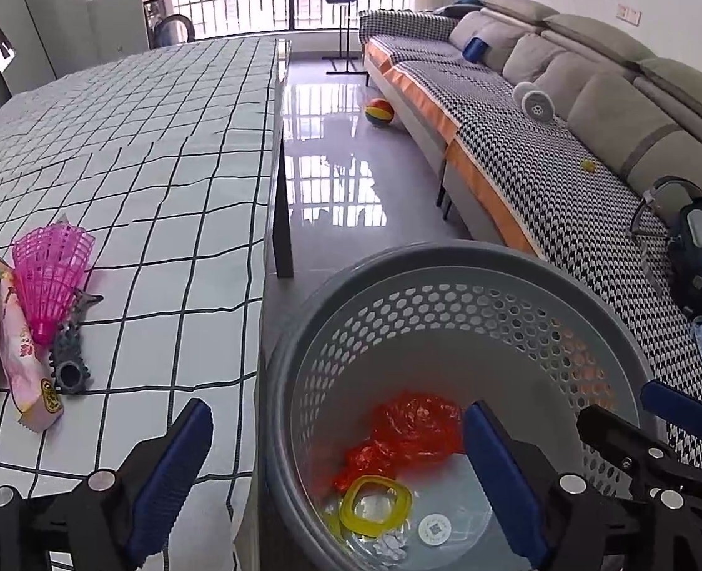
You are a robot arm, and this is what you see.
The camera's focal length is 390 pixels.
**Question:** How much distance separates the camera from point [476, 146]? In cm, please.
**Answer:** approx. 104.7 cm

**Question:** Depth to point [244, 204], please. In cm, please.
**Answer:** approx. 26.3 cm

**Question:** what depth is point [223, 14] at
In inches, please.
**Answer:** approx. 114.8 in

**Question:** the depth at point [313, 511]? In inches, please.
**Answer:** approx. 6.3 in

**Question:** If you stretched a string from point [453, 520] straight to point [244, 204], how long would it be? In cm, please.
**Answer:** approx. 38.1 cm

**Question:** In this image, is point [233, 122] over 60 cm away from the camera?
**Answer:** no

